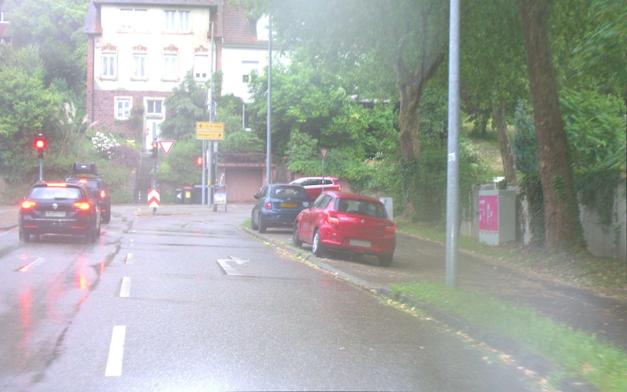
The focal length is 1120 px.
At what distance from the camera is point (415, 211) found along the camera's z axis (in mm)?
39937

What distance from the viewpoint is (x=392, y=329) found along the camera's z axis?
12.3 metres

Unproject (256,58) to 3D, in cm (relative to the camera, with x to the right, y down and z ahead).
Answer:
(-384, -928, 7844)

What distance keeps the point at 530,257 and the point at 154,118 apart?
2100 inches

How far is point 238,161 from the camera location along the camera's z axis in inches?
2860

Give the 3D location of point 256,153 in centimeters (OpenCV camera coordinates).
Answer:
(-355, -249, 7239)

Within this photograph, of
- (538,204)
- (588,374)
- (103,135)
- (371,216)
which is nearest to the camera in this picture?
(588,374)

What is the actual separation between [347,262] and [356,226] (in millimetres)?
850

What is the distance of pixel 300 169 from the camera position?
70400 millimetres

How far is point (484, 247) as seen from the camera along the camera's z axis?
101 ft

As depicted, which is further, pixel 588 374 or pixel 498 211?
pixel 498 211

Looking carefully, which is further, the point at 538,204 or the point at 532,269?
the point at 538,204

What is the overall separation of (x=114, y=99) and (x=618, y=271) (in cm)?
5789

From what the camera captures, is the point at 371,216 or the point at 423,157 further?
the point at 423,157

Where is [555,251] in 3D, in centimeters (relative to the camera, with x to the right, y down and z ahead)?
(547, 132, 2512)

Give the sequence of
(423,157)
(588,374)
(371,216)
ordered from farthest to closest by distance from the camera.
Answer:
(423,157), (371,216), (588,374)

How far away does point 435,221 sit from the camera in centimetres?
3961

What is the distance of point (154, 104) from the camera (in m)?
77.5

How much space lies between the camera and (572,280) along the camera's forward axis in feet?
75.0

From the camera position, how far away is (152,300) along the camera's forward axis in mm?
14276

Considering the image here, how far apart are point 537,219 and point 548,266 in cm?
676

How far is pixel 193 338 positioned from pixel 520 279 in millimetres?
13247

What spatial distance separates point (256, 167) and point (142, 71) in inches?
512
